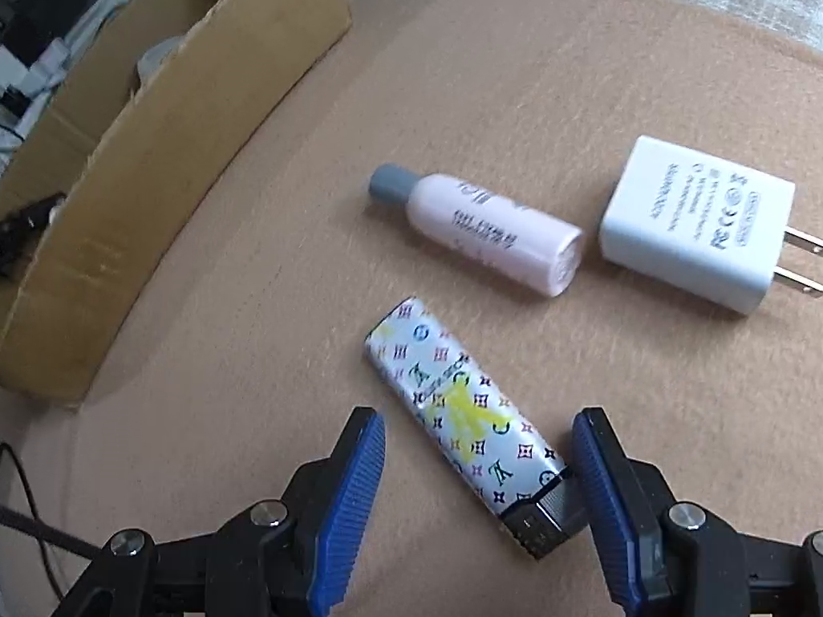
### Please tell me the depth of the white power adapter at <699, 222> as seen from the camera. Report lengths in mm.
Somewhere near 115 mm.

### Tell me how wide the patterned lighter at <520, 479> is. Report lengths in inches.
Maybe 0.9 in.

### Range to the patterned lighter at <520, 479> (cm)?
Estimated at 11.6 cm.

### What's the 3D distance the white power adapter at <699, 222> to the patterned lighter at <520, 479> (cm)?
Looks like 7.8 cm.

